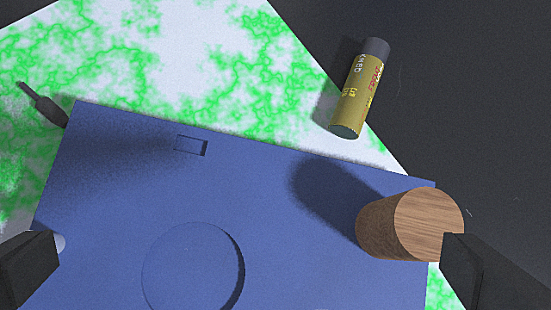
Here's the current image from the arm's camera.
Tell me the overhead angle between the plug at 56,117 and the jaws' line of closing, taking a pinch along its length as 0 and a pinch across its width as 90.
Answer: about 40 deg
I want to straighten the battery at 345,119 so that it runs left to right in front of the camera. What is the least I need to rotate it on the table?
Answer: about 68 deg
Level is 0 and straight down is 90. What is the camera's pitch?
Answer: about 74 deg
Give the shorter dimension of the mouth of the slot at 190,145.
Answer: about 0.4 inches
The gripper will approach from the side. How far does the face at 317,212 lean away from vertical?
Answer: about 90 deg
